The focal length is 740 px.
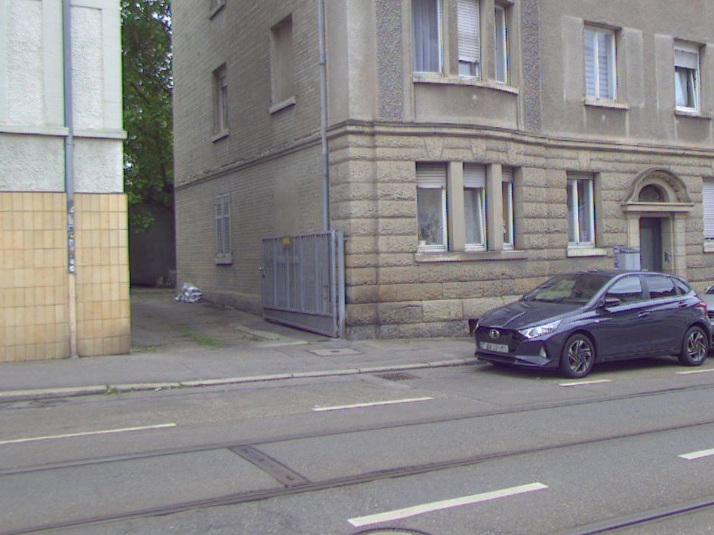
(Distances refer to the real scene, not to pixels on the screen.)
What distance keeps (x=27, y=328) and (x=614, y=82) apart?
13.2 metres

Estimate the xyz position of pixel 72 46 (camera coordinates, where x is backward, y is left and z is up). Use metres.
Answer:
(-10.73, 4.07, 3.06)

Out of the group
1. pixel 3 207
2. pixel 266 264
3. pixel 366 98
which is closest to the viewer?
pixel 3 207

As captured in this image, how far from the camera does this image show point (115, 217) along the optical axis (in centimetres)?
1100

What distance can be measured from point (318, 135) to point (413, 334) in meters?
4.03

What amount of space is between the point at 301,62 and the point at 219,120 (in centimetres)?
604

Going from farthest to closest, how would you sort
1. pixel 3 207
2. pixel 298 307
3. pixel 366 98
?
1. pixel 298 307
2. pixel 366 98
3. pixel 3 207

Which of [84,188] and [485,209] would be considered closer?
[84,188]

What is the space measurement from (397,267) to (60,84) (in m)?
6.29

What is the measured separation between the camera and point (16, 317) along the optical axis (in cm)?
1036

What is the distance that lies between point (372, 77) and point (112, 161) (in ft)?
16.1

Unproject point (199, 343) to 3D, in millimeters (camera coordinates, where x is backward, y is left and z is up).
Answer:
(-12345, 2552, -1183)

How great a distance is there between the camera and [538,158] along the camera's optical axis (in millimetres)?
15296

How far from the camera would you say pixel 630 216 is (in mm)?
16699

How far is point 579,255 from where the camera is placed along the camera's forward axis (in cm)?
1601

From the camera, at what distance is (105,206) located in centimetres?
1094

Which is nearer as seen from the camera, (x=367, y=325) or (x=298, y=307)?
(x=367, y=325)

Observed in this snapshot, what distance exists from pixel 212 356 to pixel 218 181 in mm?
9563

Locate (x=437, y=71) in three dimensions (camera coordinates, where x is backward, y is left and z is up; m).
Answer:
(-14.00, -1.56, 3.61)

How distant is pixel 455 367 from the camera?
1076 centimetres

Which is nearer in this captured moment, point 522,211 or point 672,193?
point 522,211

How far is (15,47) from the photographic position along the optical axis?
10.3 metres

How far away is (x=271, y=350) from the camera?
11407 millimetres
